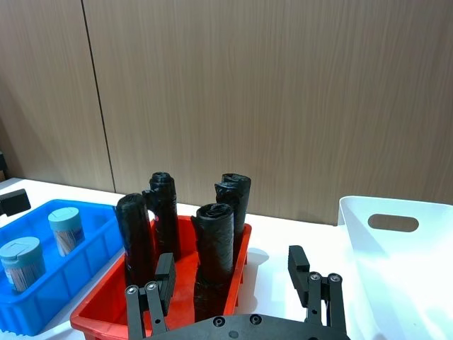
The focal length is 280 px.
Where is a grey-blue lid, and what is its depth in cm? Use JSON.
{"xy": [21, 251], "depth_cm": 39.6}
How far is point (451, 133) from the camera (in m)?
0.481
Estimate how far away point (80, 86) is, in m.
0.684
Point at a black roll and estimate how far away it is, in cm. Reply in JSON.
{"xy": [132, 217], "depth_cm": 36.0}
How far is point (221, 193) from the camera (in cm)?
43.1
